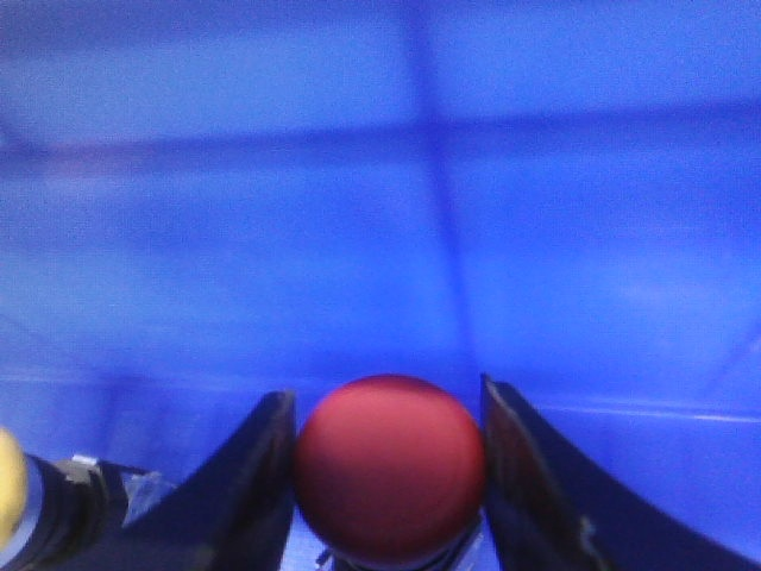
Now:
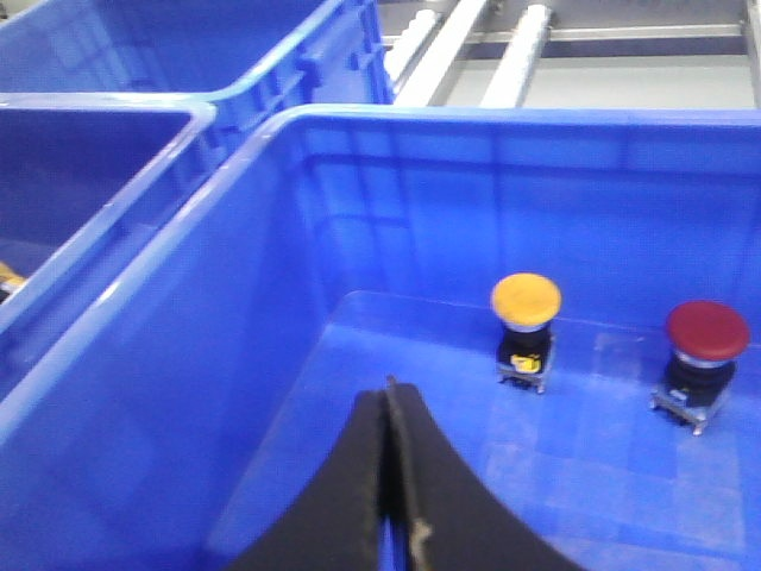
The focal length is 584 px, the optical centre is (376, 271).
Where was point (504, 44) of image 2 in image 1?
out of view
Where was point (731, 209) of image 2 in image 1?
[378, 194]
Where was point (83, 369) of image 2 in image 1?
out of view
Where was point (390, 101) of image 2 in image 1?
out of view
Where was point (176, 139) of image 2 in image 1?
out of view
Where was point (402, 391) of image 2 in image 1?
on the gripper
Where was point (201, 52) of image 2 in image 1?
out of view
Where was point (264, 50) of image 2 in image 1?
out of view
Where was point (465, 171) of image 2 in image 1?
out of view
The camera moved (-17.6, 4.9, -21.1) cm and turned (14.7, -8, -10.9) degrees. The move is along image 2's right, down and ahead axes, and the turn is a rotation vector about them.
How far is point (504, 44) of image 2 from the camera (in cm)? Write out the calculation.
Same point in image 1: out of view, so can't triangulate
Estimated depth ≈ 94.8 cm
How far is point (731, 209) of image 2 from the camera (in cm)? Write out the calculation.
Same point in image 1: (378, 194)
Lens distortion: small
Without the rotation = (378, 194) rotated by (-14.7, 8, 10.9) degrees = (460, 354)
Shift in x = 460 - 731 = -271 px
Pixels from centre = 460 - 376 = 84 px
Depth = (focal length · move right - pixels from centre · move ahead) / shift = (584 · (-17.6) - 84 · (-21.1)) / (-271) = (-10278.4 - (-1772.4)) / (-271) = -8506 / (-271) = 31.4 cm
